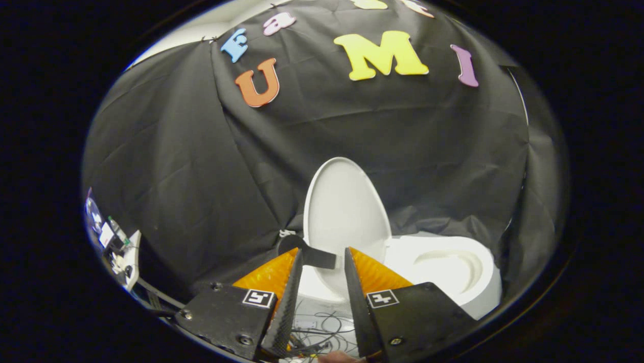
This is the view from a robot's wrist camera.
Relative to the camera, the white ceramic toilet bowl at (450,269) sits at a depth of 12.4 in.
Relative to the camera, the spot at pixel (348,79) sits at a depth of 27.5 in.
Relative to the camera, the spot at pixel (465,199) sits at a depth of 31.1 in.
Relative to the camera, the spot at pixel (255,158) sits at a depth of 50.8 in.
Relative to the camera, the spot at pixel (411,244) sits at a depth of 18.7 in.
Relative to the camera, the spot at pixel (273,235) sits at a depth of 52.0 in.
